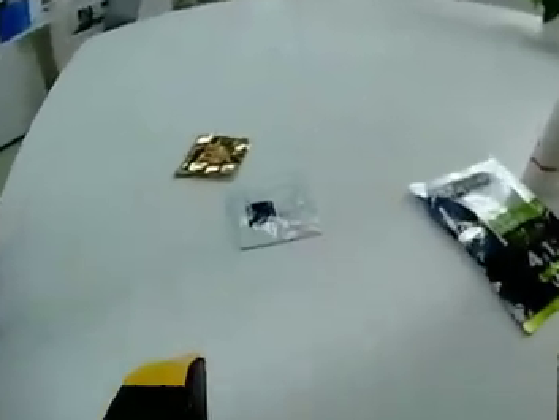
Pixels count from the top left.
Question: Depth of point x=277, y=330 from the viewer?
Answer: 20.2 cm

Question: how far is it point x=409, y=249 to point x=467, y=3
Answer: 130.8 cm

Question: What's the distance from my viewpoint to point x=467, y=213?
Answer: 24.9 cm

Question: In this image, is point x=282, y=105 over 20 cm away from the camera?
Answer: yes

